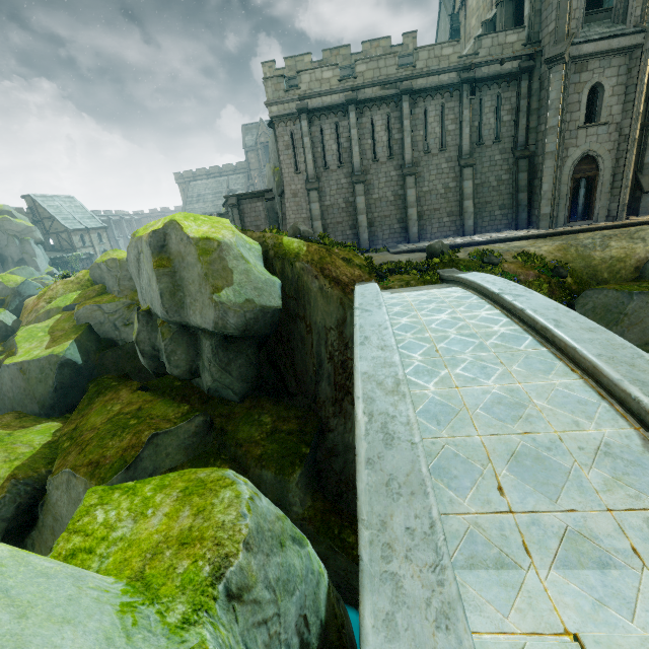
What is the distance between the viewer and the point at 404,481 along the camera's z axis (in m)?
3.18

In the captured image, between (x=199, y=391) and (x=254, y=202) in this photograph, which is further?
(x=254, y=202)

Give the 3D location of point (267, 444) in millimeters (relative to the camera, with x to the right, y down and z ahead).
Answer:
(-1909, 4004, 10812)

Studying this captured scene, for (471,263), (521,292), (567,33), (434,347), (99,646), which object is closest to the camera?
(99,646)

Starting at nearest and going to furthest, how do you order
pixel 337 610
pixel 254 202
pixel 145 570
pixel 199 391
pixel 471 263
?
pixel 145 570 → pixel 337 610 → pixel 199 391 → pixel 471 263 → pixel 254 202

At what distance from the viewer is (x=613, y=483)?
320 cm

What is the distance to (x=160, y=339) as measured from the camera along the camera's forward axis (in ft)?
38.7

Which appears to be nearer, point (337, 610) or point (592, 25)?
point (337, 610)

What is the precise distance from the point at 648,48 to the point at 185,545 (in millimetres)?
26278

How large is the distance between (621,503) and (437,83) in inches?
893

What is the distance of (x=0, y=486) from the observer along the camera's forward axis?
9961mm

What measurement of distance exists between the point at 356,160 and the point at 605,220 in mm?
15072

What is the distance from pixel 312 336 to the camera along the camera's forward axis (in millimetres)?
12117

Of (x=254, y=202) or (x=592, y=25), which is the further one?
(x=254, y=202)

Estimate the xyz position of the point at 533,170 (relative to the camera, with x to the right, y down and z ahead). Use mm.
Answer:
(12805, -9395, 19844)

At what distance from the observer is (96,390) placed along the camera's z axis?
1367 centimetres

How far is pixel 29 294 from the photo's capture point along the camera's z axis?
2594 centimetres

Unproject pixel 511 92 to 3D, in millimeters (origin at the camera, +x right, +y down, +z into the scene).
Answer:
(10946, -13556, 18984)

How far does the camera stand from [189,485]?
316 centimetres

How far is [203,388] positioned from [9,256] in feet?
156

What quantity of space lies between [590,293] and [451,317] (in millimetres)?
9291

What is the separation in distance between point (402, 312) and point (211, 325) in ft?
17.5

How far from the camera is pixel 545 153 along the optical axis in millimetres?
17906
